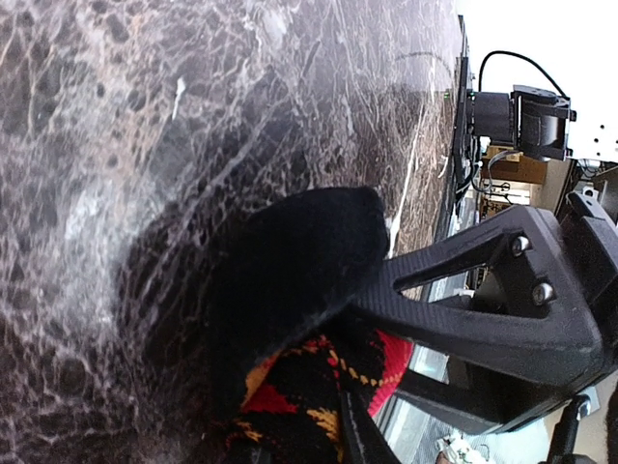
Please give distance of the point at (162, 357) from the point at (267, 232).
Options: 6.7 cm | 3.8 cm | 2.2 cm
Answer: 3.8 cm
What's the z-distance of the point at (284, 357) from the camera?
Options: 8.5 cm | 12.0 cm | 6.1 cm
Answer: 8.5 cm
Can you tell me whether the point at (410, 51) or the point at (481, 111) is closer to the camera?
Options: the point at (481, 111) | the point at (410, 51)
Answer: the point at (410, 51)
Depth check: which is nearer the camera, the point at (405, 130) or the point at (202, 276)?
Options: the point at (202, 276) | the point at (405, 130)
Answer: the point at (202, 276)
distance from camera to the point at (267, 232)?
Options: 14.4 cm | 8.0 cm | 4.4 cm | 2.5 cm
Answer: 8.0 cm
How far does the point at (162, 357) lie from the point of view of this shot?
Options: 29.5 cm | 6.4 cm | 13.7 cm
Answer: 6.4 cm
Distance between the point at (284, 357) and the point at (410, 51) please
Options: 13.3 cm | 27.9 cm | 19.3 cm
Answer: 19.3 cm
